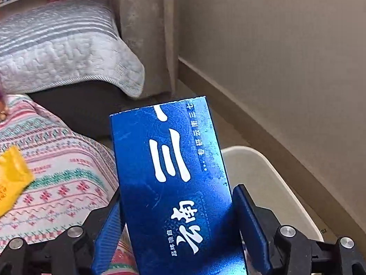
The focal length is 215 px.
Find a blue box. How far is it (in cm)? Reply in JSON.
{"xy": [177, 195], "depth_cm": 10.2}
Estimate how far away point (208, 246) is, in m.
0.10
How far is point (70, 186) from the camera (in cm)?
25.1
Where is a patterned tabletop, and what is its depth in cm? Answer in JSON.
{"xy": [64, 171], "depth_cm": 26.6}
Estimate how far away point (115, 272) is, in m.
0.19
